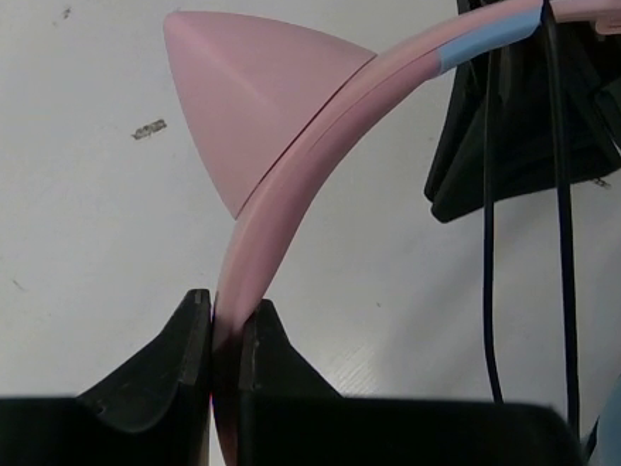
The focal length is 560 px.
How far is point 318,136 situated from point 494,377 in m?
0.293

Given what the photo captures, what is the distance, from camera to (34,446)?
31 millimetres

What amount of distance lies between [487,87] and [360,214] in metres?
0.200

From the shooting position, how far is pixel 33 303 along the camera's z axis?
0.443 metres

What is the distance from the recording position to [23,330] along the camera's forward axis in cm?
43.9

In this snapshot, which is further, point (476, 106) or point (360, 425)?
point (476, 106)

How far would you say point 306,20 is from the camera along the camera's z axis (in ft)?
1.510

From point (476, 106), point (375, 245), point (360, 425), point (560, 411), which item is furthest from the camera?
point (375, 245)

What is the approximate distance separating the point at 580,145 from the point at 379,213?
0.186 m

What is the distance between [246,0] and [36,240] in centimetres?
27.5

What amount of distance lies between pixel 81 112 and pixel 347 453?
512 mm

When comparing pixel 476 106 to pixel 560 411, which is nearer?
pixel 476 106

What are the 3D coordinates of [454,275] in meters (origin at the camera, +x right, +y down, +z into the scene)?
(0.097, 0.029, 0.386)

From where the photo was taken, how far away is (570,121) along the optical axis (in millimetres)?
221

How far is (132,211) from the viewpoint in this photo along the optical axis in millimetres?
447

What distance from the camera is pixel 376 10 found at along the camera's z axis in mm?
449

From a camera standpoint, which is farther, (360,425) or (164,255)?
(164,255)

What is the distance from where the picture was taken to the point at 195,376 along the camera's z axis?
8.6 centimetres

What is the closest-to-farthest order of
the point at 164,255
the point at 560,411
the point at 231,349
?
the point at 231,349 < the point at 560,411 < the point at 164,255

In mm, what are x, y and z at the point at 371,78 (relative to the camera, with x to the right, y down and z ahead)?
(12, -32, 117)

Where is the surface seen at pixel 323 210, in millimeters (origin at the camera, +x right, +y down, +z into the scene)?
(9, -17, 415)

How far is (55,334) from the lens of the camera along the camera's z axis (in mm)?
432

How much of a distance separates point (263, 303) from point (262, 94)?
47 millimetres
